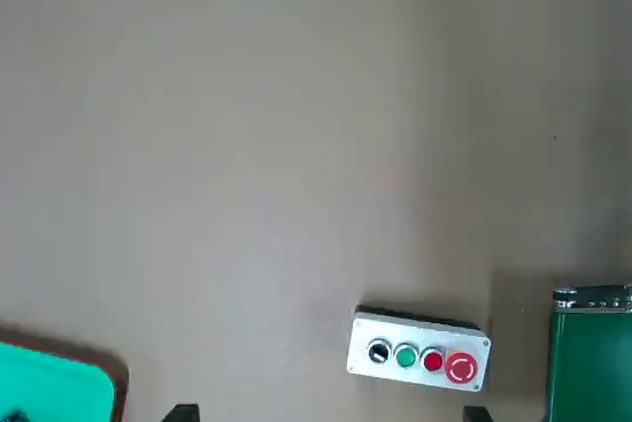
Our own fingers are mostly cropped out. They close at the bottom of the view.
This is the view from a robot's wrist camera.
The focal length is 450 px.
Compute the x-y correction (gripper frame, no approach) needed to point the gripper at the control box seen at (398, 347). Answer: The sideways and vertical offset from the gripper's axis to the control box seen at (398, 347) is 2.0 in to the right and 3.7 in down.
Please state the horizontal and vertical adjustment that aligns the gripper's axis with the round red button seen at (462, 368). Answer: Go 4.9 in to the right and 4.5 in down.
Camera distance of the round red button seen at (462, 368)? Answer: Around 20.8 in.
